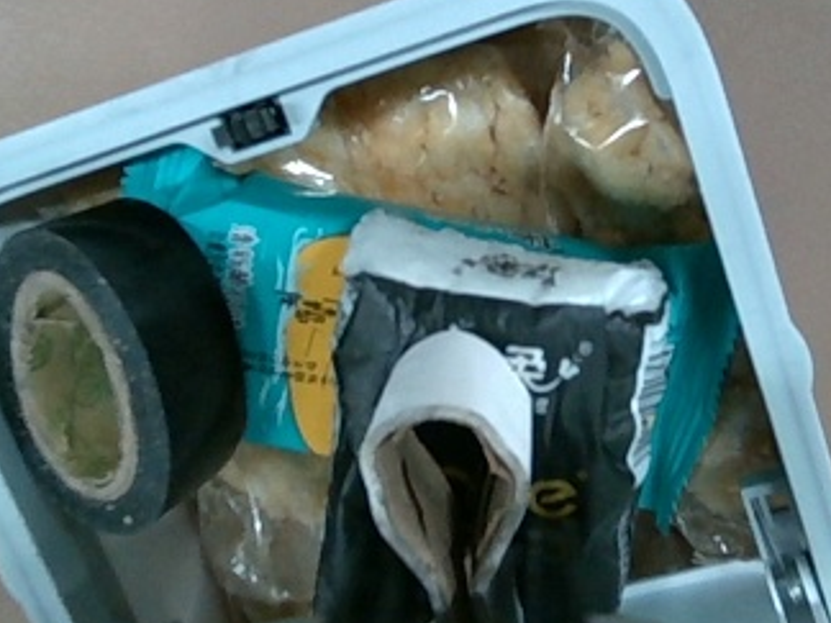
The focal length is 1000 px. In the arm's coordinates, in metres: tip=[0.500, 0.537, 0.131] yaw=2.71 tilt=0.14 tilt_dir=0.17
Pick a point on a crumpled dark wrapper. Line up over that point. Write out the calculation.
Crumpled dark wrapper: pixel (588, 434)
Going straight down, the gripper lands at: (469, 572)
Error right in the picture ≈ 0.019 m
Error up in the picture ≈ 0.025 m
Picture right, in the arm's axes = (cos(yaw), sin(yaw)) = (cos(2.71), sin(2.71)) = (-0.908, 0.418)
Picture up, in the arm's axes = (-sin(yaw), cos(yaw)) = (-0.418, -0.908)
Move = error right × picture right + error up × picture up = 0.019 × (-0.908, 0.418) + 0.025 × (-0.418, -0.908) = (-0.028, -0.015) m
Target = tip + move = (0.500, 0.537) + (-0.028, -0.015) = (0.472, 0.522) m
Length of the move = √((-0.028)² + (-0.015)²) = 0.032 m
Lined up to begin with (within 0.02 m)? 0.032 ≥ 0.02, so no
